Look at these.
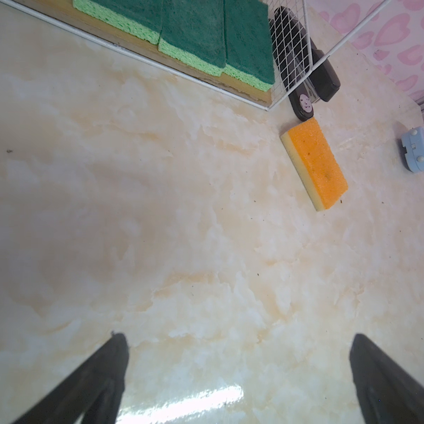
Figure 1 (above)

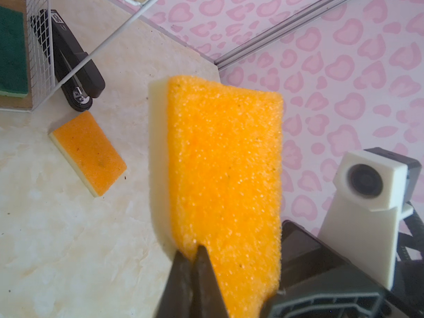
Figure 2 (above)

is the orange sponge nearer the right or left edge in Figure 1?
Right.

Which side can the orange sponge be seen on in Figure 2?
Left.

